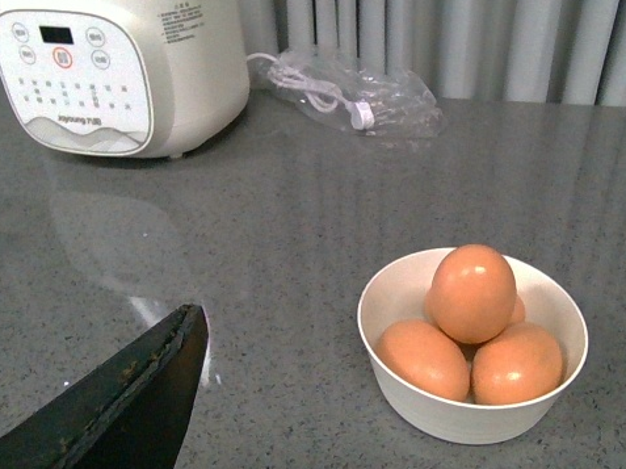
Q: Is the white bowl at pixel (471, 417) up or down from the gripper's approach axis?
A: down
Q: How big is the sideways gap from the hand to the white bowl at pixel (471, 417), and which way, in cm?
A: 3.9 cm right
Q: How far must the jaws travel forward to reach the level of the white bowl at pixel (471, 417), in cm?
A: 8.1 cm
